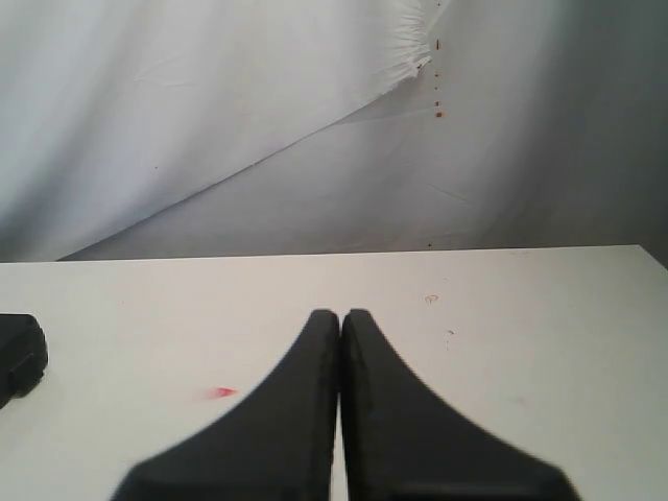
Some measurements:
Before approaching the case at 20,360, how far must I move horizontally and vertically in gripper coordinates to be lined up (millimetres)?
Left by 255mm, down by 176mm.

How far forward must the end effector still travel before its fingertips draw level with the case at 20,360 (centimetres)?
26.4cm.

